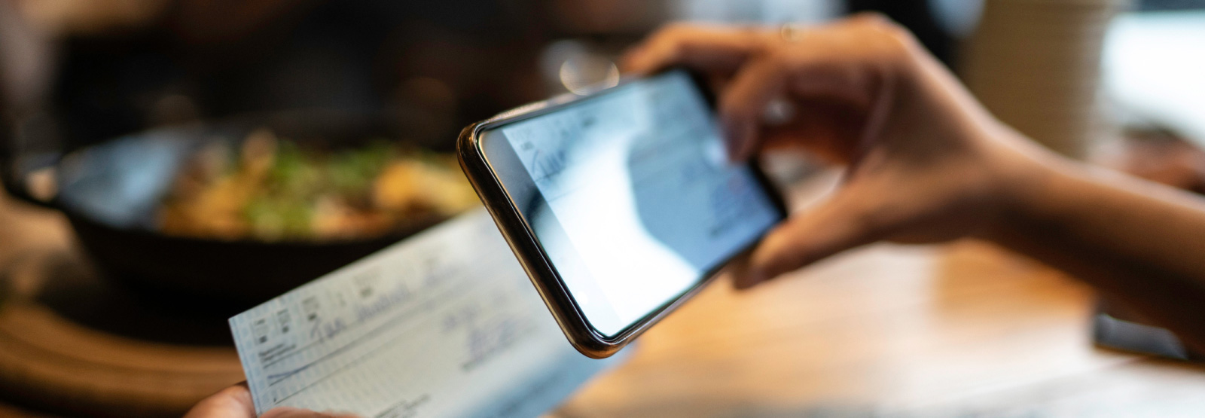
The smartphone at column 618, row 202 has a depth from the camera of 27.6cm.
